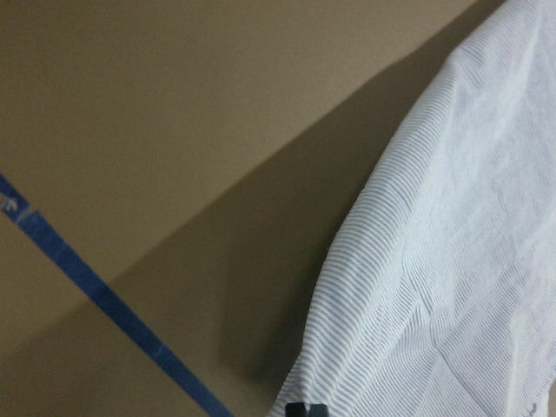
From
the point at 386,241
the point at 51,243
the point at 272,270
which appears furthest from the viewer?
the point at 272,270

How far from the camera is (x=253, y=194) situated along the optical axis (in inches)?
8.48

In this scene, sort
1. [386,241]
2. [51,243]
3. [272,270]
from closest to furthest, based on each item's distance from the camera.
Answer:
[51,243]
[386,241]
[272,270]

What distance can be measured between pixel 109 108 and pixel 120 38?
0.099ft

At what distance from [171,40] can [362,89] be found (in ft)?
0.369

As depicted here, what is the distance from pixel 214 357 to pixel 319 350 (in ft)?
0.237

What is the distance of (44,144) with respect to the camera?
0.552 feet

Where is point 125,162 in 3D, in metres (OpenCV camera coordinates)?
(-0.069, -0.022, 0.184)

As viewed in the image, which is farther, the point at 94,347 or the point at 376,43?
the point at 376,43

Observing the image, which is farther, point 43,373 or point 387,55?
point 387,55

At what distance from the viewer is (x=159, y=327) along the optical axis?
200 mm

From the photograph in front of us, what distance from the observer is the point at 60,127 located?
6.68 inches

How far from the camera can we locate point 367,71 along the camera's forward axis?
0.238 metres

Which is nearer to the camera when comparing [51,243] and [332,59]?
[51,243]

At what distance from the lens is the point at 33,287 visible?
0.171 metres

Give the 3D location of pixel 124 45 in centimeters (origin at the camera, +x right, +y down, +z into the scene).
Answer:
(-6.7, -7.2, 17.6)

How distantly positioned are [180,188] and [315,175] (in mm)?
78

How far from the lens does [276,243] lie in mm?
225

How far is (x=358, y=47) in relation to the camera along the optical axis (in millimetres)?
233

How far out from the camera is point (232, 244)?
0.213m

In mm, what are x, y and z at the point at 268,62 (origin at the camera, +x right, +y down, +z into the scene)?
(-5, -76, 208)

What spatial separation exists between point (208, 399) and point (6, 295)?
0.363 ft

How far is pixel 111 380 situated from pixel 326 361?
103 mm
